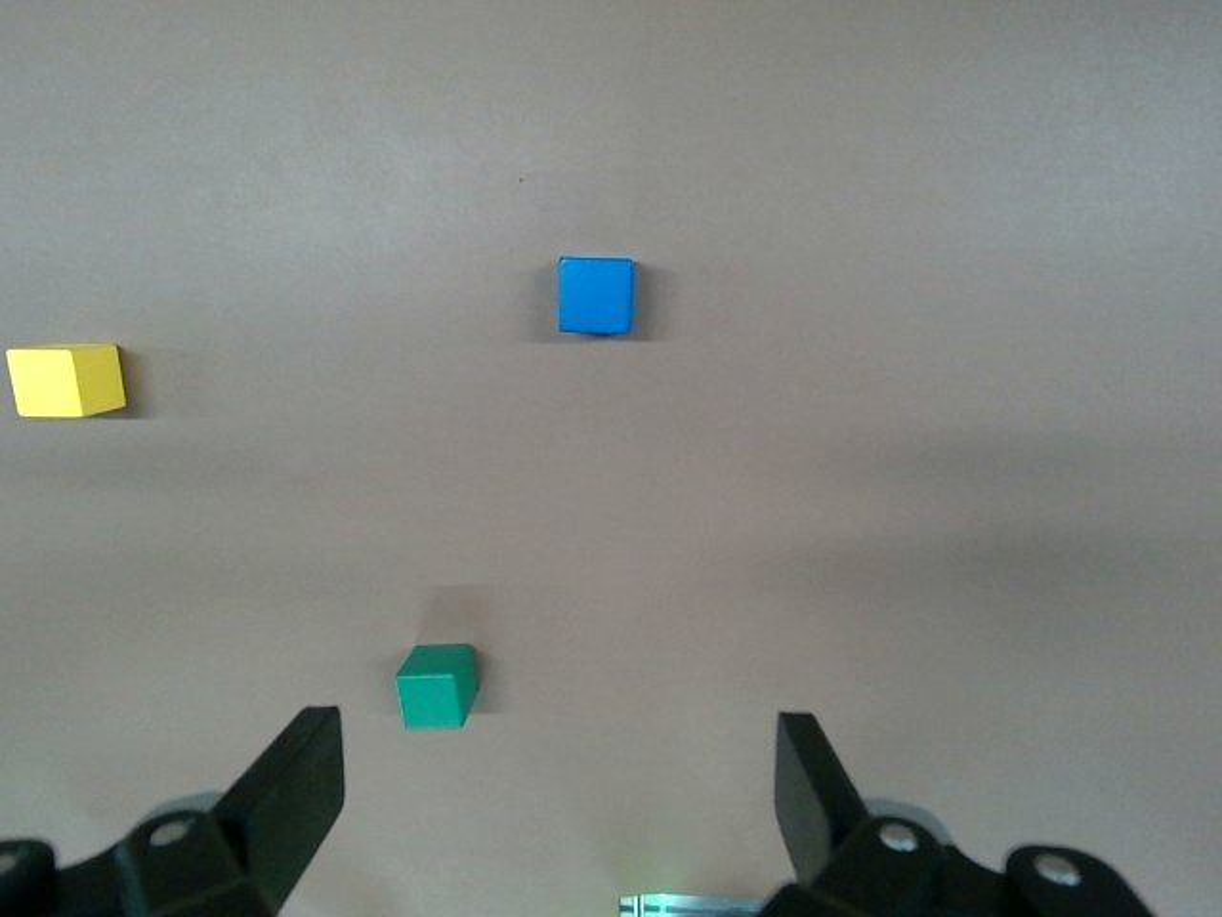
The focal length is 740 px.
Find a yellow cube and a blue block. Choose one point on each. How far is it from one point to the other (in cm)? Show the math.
Yellow cube: at (62, 381), depth ≈ 53.1 cm
Blue block: at (596, 285), depth ≈ 49.6 cm
Difference in the image plane ≈ 39.3 cm
Depth difference = 53.1 − 49.6 = 3.5 cm
Straight-line distance = √(difference in the image plane² + depth difference²) = √(39.3² + 3.5²) = 39.5 cm
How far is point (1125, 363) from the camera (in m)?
0.534
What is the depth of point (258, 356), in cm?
57.0
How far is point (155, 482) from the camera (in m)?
0.601
